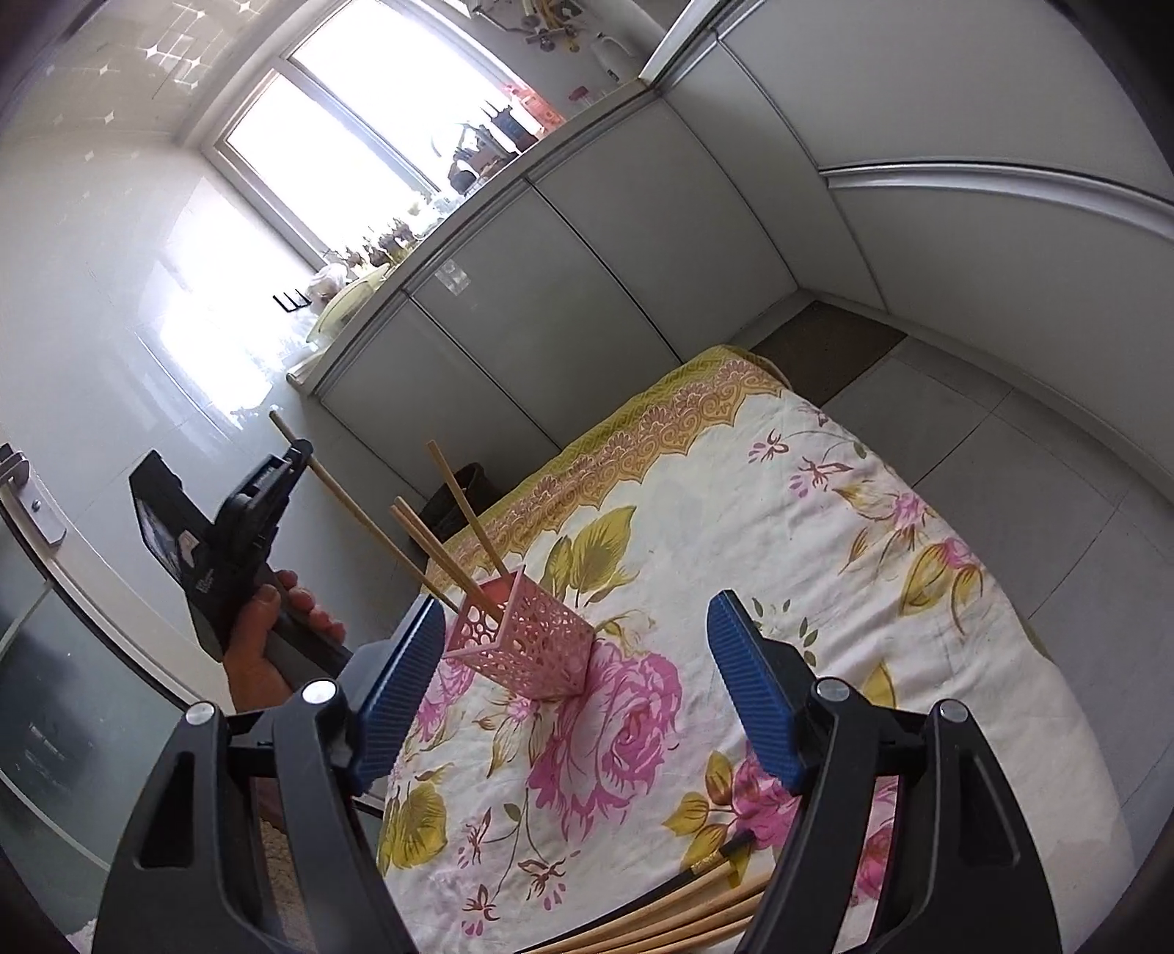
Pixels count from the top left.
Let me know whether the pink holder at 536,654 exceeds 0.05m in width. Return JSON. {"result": true}
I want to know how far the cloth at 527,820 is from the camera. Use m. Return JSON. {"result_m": 0.285}
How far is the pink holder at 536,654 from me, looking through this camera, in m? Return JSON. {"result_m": 0.335}
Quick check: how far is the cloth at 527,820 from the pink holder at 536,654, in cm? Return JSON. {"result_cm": 14.2}
